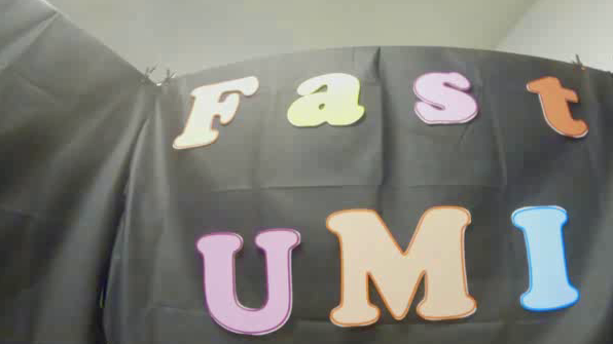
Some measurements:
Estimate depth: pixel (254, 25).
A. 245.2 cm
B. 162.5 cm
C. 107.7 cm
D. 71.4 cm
B
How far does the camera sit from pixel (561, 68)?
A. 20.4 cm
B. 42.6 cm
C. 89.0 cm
C
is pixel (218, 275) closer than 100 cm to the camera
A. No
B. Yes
B
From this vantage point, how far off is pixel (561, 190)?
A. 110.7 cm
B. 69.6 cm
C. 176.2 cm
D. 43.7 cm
B
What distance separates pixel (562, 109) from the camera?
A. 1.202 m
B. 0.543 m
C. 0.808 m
C
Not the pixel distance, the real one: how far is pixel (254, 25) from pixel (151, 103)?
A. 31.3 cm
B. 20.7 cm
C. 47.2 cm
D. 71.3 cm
D
